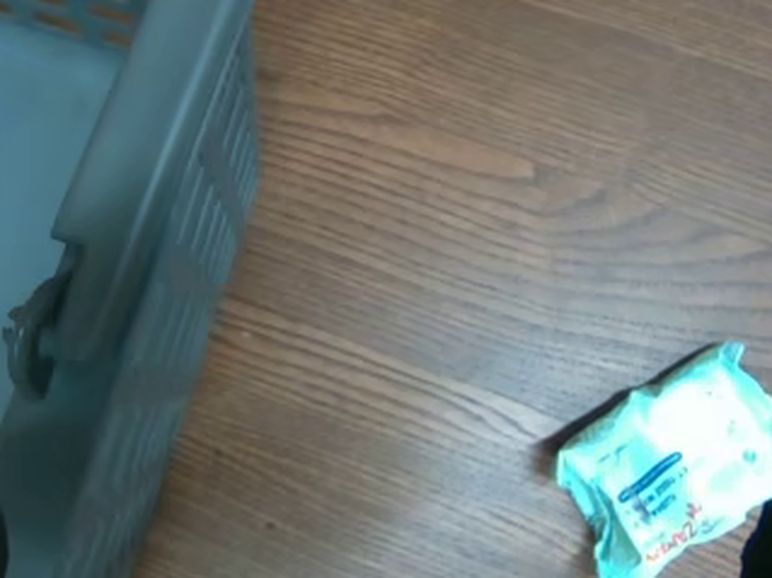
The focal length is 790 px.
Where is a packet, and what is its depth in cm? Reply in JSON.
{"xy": [683, 458], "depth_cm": 36.7}
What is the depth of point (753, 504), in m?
0.367
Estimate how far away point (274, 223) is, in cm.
41.1
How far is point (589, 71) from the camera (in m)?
0.425
